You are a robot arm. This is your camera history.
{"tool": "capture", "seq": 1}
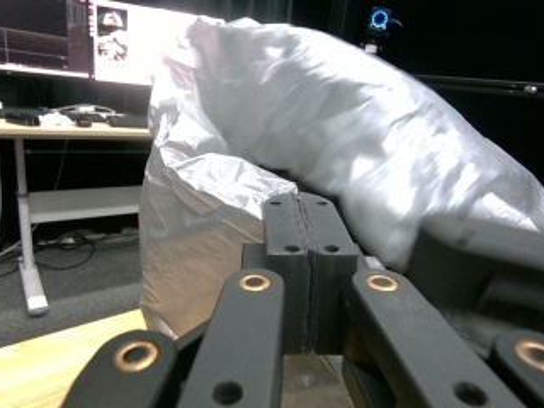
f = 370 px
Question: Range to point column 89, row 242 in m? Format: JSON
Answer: {"result_m": 2.01}

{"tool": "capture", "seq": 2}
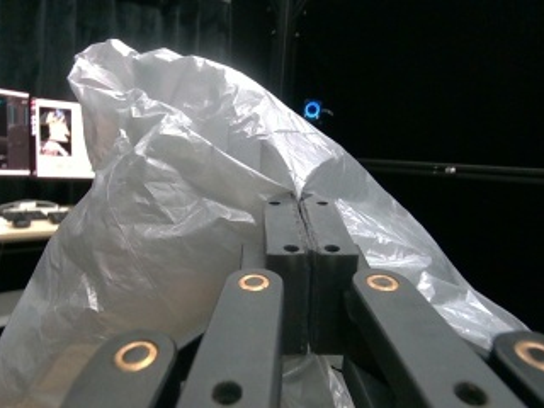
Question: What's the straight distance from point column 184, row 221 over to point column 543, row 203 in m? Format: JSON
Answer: {"result_m": 1.08}

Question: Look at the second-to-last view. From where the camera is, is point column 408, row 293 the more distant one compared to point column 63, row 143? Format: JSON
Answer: {"result": false}

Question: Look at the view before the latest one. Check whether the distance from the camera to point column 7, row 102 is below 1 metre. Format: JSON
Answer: {"result": false}

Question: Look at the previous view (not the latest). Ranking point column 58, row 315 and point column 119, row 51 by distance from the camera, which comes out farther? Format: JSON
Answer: {"result": "point column 119, row 51"}

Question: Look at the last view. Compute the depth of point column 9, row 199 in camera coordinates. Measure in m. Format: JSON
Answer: {"result_m": 1.67}

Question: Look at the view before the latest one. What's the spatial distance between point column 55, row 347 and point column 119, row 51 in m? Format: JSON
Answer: {"result_m": 1.53}

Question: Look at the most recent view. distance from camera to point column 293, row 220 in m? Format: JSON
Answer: {"result_m": 0.10}

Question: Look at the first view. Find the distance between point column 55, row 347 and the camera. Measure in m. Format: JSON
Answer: {"result_m": 0.45}

